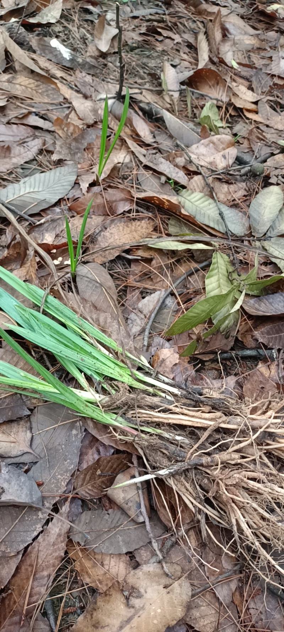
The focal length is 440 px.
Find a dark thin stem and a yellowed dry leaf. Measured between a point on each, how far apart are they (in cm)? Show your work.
Dark thin stem: at (119, 54), depth ≈ 70.1 cm
Yellowed dry leaf: at (98, 566), depth ≈ 46.4 cm
Difference across the image ≈ 68.2 cm
Depth difference = 70.1 − 46.4 = 23.7 cm
Total distance = √(difference across the image² + depth difference²) = √(68.2² + 23.7²) = 72.2 cm
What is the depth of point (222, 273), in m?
0.60
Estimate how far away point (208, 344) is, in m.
0.57
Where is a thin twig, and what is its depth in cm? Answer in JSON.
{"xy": [216, 200], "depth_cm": 67.7}
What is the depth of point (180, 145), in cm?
75.4
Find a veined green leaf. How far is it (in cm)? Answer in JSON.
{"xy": [202, 311], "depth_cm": 53.8}
